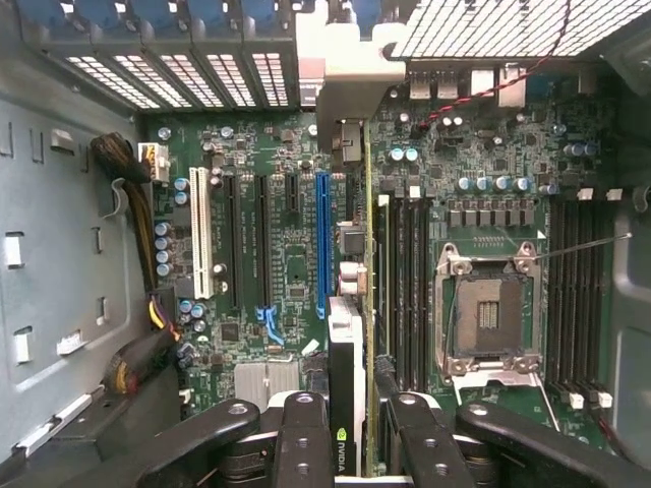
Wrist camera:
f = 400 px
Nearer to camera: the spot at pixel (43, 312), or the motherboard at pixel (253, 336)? The spot at pixel (43, 312).
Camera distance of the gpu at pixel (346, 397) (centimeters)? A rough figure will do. 13 centimeters.
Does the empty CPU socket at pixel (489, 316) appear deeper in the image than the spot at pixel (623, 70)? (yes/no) Yes.
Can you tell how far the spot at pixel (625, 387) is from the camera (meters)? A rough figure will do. About 0.28 meters from the camera.
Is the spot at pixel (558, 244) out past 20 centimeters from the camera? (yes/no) Yes.
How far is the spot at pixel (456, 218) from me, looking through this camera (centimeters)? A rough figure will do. Close to 27 centimeters.
